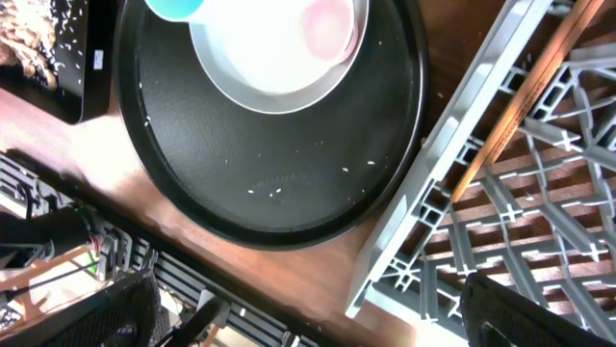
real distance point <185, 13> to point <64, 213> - 360 mm
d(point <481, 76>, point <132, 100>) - 390 mm
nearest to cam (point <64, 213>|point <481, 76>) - point <481, 76>
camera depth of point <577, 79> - 235 mm
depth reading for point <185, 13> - 251 mm
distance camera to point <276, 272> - 408 mm
